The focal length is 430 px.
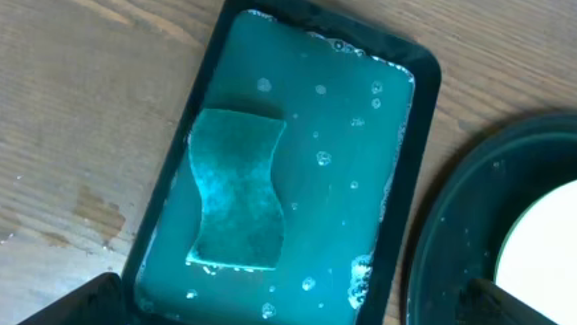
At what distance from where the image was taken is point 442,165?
38.7cm

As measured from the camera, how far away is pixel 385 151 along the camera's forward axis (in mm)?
372

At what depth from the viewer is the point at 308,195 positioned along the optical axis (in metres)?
0.354

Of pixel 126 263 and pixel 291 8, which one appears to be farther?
pixel 291 8

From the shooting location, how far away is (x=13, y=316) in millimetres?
308

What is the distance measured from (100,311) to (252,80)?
0.286m

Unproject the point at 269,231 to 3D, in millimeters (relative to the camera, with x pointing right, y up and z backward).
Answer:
(-14, -51, -325)

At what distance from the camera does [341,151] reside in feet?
1.194

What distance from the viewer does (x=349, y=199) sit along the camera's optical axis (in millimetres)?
361

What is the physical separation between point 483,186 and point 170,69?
0.953 feet

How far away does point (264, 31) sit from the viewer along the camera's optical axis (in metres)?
0.361

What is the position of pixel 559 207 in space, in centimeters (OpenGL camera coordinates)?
(24.9, -4.1, -39.4)

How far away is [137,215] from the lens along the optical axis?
332 millimetres

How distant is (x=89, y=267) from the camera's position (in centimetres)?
32.1

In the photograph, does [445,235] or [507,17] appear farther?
[507,17]

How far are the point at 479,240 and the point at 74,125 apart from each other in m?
0.350

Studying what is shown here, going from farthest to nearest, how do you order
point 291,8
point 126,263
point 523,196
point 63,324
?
point 523,196, point 291,8, point 126,263, point 63,324

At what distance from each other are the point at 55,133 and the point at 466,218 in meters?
0.345

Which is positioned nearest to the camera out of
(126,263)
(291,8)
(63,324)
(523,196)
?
(63,324)

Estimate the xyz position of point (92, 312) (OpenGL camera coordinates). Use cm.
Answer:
(-3.7, -2.8, -8.3)

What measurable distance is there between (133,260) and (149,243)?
0.057 ft

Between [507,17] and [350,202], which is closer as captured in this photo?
[350,202]

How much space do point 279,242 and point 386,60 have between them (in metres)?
0.184
